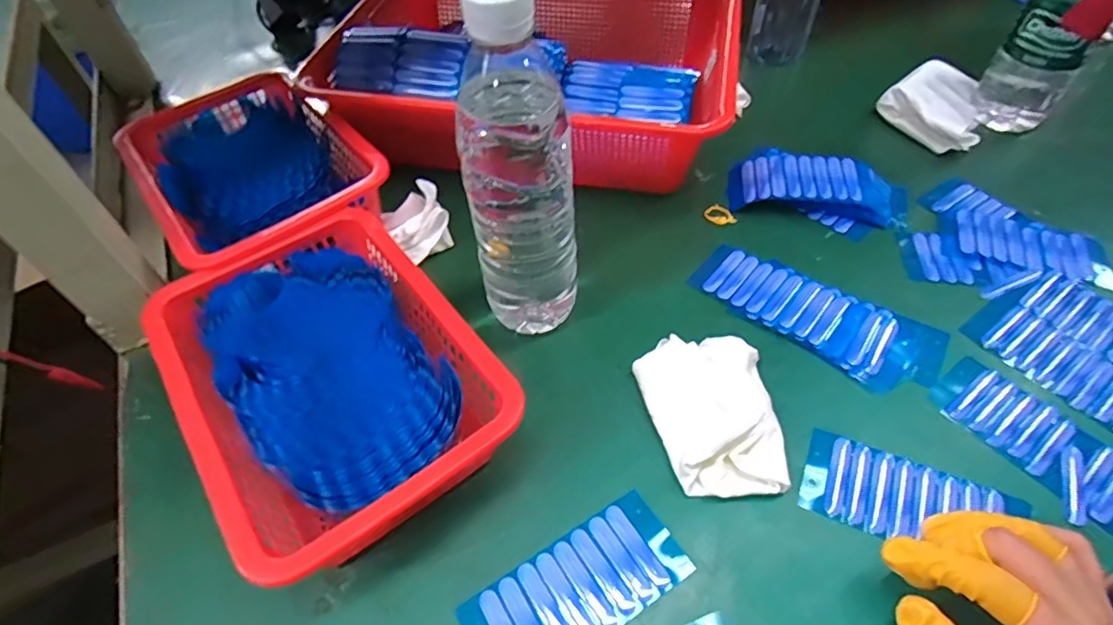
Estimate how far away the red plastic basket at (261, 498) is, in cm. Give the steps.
Opposite edges: (213, 516), (522, 387)
True size ≈ 21.0 cm
Size in pixels = √((522 − 213)² + (516 − 387)²) = 335 px
Focal length ≈ 580 px
Distance from the camera = focal length × true size ÷ size in pixels = 580 × 21.0 ÷ 335 = 36.4 cm
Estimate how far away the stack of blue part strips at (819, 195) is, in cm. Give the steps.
Opposite edges: (730, 170), (906, 210)
True size ≈ 15.2 cm
Size in pixels = √((906 − 730)² + (210 − 170)²) = 180 px
Distance from the camera = focal length × true size ÷ size in pixels = 580 × 15.2 ÷ 180 = 49.0 cm
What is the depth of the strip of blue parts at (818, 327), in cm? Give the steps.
Opposite edges: (691, 274), (937, 377)
True size ≈ 19.1 cm
Size in pixels = √((937 − 691)² + (377 − 274)²) = 267 px
Distance from the camera = focal length × true size ÷ size in pixels = 580 × 19.1 ÷ 267 = 41.5 cm
